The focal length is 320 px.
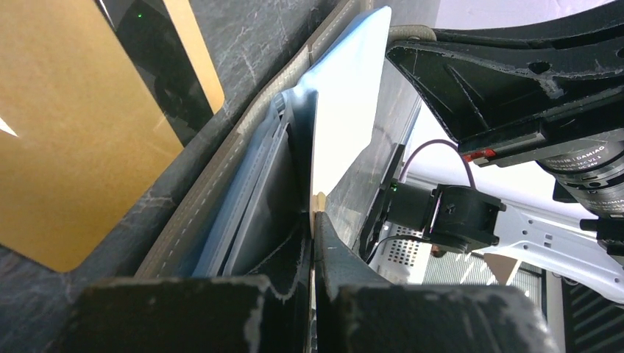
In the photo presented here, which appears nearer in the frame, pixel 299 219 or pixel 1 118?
pixel 1 118

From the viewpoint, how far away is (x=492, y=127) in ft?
0.638

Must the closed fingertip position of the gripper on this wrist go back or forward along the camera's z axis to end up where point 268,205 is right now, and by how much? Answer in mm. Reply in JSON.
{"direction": "back", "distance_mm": 46}

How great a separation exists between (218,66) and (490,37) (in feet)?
0.528

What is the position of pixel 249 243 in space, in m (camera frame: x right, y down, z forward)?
(-0.020, 0.020, 0.095)

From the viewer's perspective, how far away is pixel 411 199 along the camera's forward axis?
44.8cm

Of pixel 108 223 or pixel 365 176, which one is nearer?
pixel 108 223

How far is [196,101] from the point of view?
78 mm

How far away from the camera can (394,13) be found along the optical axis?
240 millimetres

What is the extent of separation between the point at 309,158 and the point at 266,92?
0.109 ft

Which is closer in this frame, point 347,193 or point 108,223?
point 108,223

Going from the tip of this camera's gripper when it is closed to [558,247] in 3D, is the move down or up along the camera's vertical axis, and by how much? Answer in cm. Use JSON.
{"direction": "down", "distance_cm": 6.9}

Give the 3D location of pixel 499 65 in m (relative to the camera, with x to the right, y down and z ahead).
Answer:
(0.092, -0.057, 0.160)

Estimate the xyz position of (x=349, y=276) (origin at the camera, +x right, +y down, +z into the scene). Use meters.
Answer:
(0.008, 0.024, 0.076)

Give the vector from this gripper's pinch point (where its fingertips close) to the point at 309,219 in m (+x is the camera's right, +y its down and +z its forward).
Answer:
(-0.001, -0.002, -0.024)

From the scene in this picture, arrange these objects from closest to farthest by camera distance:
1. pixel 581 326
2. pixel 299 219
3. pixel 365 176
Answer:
pixel 299 219, pixel 365 176, pixel 581 326

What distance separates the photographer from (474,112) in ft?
0.636

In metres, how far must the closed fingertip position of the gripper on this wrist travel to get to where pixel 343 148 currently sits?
0.045

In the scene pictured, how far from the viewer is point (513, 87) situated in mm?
168

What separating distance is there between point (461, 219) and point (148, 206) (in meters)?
0.406

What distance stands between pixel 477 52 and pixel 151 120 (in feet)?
0.539

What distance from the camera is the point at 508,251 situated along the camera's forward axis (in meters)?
0.412

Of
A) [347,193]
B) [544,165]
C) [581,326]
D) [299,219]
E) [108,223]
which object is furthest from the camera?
[581,326]

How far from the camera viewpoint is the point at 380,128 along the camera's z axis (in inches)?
12.64

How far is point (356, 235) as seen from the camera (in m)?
0.375

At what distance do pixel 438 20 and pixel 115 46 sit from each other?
2.001ft
